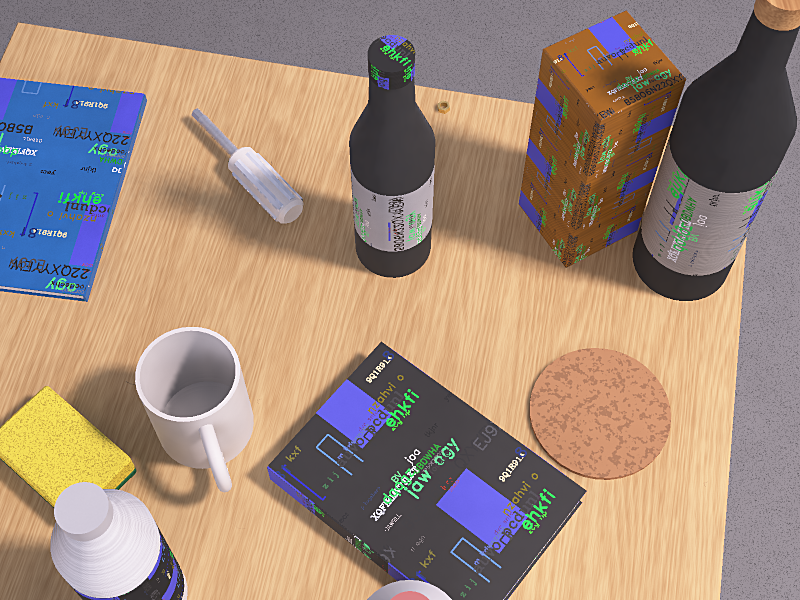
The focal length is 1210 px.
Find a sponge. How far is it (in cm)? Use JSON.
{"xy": [60, 448], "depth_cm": 85.3}
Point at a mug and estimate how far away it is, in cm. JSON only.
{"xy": [192, 389], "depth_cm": 89.9}
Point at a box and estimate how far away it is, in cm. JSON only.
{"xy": [597, 135], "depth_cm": 80.0}
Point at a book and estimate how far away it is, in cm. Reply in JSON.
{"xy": [425, 482], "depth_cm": 84.2}
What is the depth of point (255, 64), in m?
1.051
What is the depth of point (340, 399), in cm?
87.2
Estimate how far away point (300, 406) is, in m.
0.896
